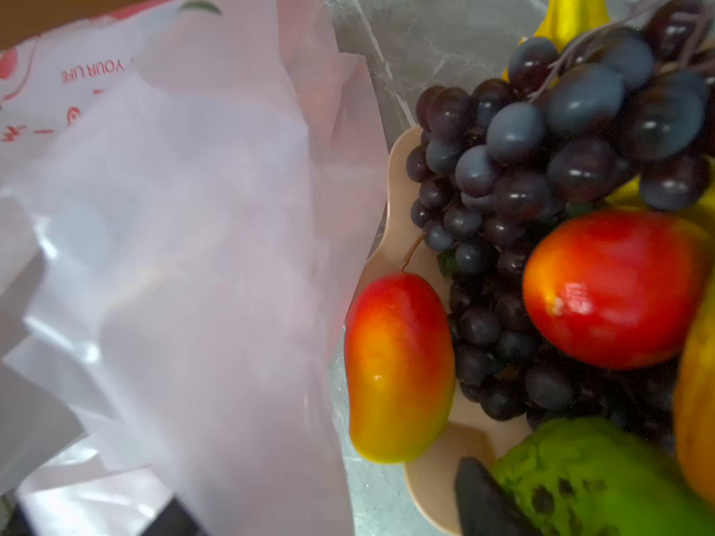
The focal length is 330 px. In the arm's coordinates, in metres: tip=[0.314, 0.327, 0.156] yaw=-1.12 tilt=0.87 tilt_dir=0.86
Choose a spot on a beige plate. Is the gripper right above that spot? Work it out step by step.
Beige plate: at (435, 475)
Where the gripper would land: (400, 454)
Offset right in the image ≈ 0.008 m
Offset up in the image ≈ -0.011 m
Image right, in the arm's axes = (cos(yaw), sin(yaw)) = (cos(-1.12), sin(-1.12)) = (0.436, -0.900)
Image up, in the arm's axes = (-sin(yaw), cos(yaw)) = (0.900, 0.436)
Move = offset right · image right + offset up · image up = 0.008 · (0.436, -0.900) + (-0.011) · (0.900, 0.436) = (-0.006, -0.012) m
Target = tip + move = (0.314, 0.327) + (-0.006, -0.012) = (0.308, 0.315) m
Length of the move = √((-0.006)² + (-0.012)²) = 0.013 m
Lined up (within 0.02 m)? 0.013 < 0.02, so yes
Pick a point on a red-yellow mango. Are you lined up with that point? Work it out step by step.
Red-yellow mango: at (395, 368)
Where the gripper would land: (400, 454)
Offset right in the image ≈ 0.003 m
Offset up in the image ≈ 0.032 m
Image right, in the arm's axes = (cos(yaw), sin(yaw)) = (cos(-1.12), sin(-1.12)) = (0.436, -0.900)
Image up, in the arm's axes = (-sin(yaw), cos(yaw)) = (0.900, 0.436)
Move = offset right · image right + offset up · image up = 0.003 · (0.436, -0.900) + 0.032 · (0.900, 0.436) = (0.030, 0.011) m
Target = tip + move = (0.314, 0.327) + (0.030, 0.011) = (0.344, 0.338) m
Length of the move = √(0.030² + 0.011²) = 0.032 m
Lined up (within 0.02 m)? 0.032 ≥ 0.02, so no
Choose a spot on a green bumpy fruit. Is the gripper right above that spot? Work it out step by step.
Green bumpy fruit: at (599, 501)
Where the gripper would land: (400, 454)
Offset right in the image ≈ 0.064 m
Offset up in the image ≈ -0.005 m
Image right, in the arm's axes = (cos(yaw), sin(yaw)) = (cos(-1.12), sin(-1.12)) = (0.436, -0.900)
Image up, in the arm's axes = (-sin(yaw), cos(yaw)) = (0.900, 0.436)
Move = offset right · image right + offset up · image up = 0.064 · (0.436, -0.900) + (-0.005) · (0.900, 0.436) = (0.023, -0.060) m
Target = tip + move = (0.314, 0.327) + (0.023, -0.060) = (0.337, 0.267) m
Length of the move = √(0.023² + (-0.060)²) = 0.064 m
Lined up (within 0.02 m)? 0.064 ≥ 0.02, so no
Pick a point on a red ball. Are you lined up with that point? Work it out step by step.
Red ball: at (610, 292)
Where the gripper would land: (400, 454)
Offset right in the image ≈ 0.075 m
Offset up in the image ≈ 0.049 m
Image right, in the arm's axes = (cos(yaw), sin(yaw)) = (cos(-1.12), sin(-1.12)) = (0.436, -0.900)
Image up, in the arm's axes = (-sin(yaw), cos(yaw)) = (0.900, 0.436)
Move = offset right · image right + offset up · image up = 0.075 · (0.436, -0.900) + 0.049 · (0.900, 0.436) = (0.077, -0.046) m
Target = tip + move = (0.314, 0.327) + (0.077, -0.046) = (0.391, 0.281) m
Length of the move = √(0.077² + (-0.046)²) = 0.090 m
Lined up (within 0.02 m)? 0.090 ≥ 0.02, so no
